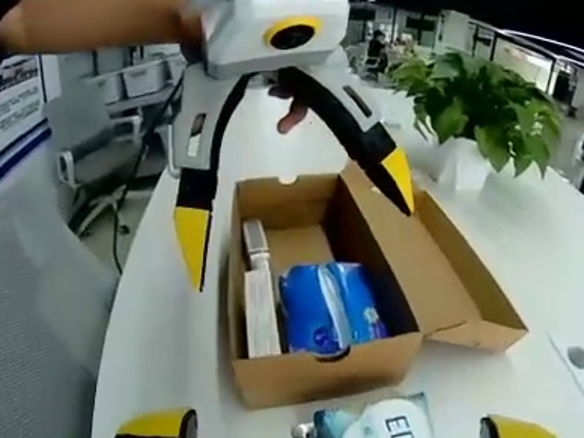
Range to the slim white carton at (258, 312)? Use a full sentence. Seen from the camera, the slim white carton at (258, 312) lies at a depth of 28.2 cm.
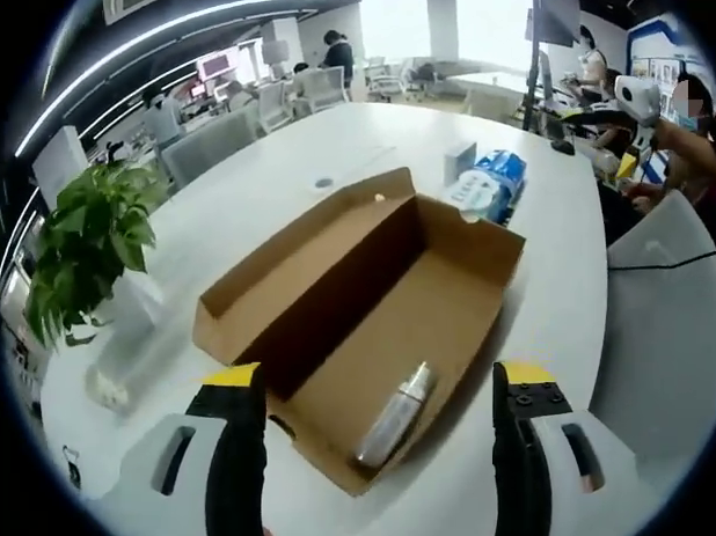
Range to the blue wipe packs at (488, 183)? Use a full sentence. Seen from the camera, the blue wipe packs at (488, 183) lies at a depth of 32.8 cm.
